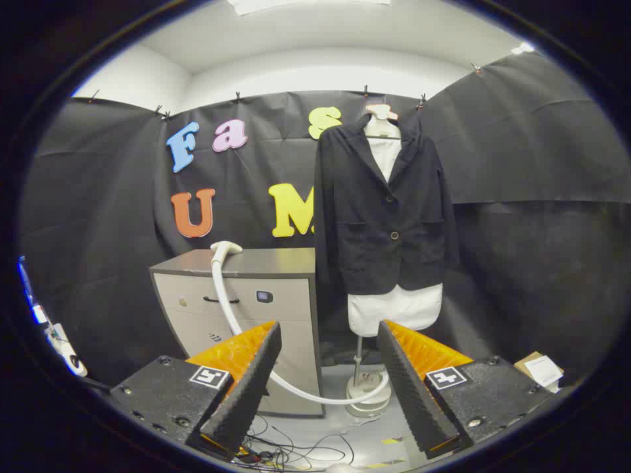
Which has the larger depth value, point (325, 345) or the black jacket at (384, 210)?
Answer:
point (325, 345)
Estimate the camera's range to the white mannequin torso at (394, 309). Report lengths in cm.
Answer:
58.8
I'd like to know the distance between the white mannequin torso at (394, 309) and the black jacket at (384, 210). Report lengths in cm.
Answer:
35.2
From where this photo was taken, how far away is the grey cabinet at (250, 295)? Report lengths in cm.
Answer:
52.4
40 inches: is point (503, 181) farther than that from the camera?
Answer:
No.
